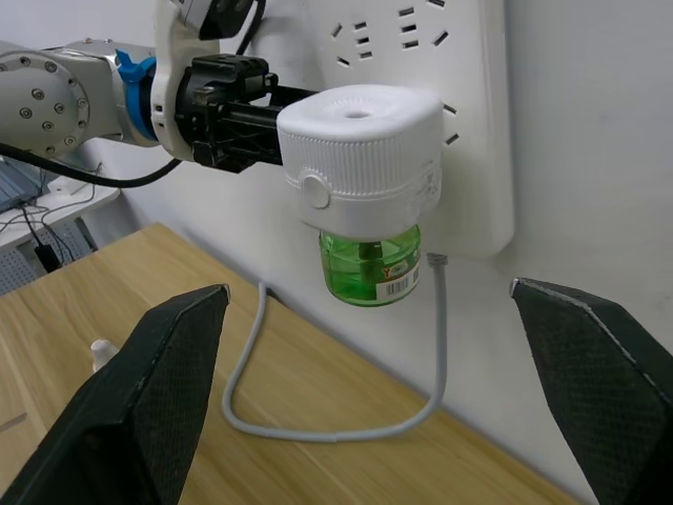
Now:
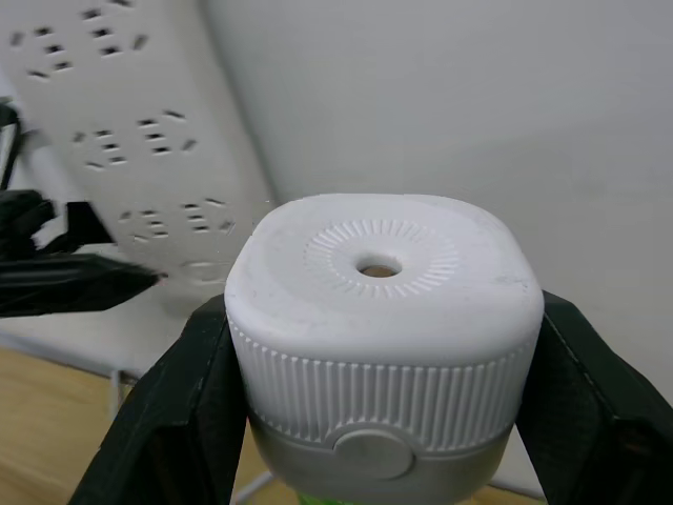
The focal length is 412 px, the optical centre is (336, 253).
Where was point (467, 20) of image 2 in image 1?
out of view
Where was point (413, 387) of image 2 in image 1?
moved
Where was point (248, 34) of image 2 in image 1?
out of view
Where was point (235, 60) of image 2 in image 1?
out of view
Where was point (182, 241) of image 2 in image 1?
hidden
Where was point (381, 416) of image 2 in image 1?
moved
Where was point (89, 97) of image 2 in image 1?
out of view
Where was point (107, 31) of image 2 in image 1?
out of view
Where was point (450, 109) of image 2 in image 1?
out of view
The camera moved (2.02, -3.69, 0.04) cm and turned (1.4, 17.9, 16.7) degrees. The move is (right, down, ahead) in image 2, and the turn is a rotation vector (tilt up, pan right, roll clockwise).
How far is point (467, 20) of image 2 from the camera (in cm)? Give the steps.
Match in image 1: out of view, so can't triangulate
Estimated depth ≈ 14.4 cm
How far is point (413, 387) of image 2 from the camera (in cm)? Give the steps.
Match in image 1: it moved, so can't triangulate
Estimated depth ≈ 6.2 cm
